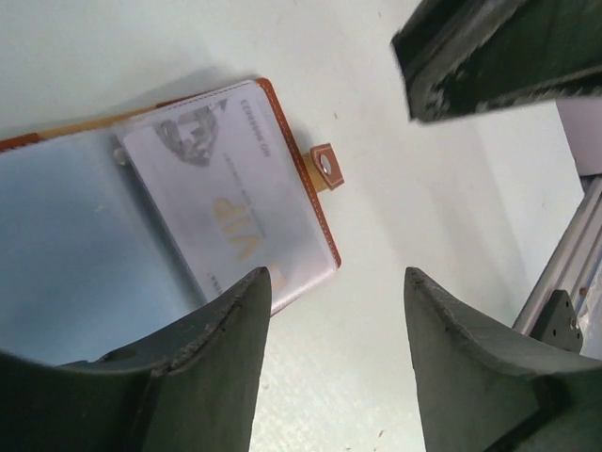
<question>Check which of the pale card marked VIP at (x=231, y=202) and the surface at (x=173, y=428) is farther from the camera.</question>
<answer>The pale card marked VIP at (x=231, y=202).</answer>
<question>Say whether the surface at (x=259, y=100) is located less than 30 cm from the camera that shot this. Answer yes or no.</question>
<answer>Yes.</answer>
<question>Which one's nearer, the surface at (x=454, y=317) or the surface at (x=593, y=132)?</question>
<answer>The surface at (x=454, y=317).</answer>
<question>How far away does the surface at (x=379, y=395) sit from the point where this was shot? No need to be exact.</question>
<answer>23 cm.</answer>
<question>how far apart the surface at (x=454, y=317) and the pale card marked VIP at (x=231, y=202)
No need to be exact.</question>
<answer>11 cm.</answer>
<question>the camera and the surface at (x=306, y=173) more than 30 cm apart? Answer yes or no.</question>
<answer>No.</answer>
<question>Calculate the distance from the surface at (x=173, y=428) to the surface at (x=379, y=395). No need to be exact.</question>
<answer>19 cm.</answer>
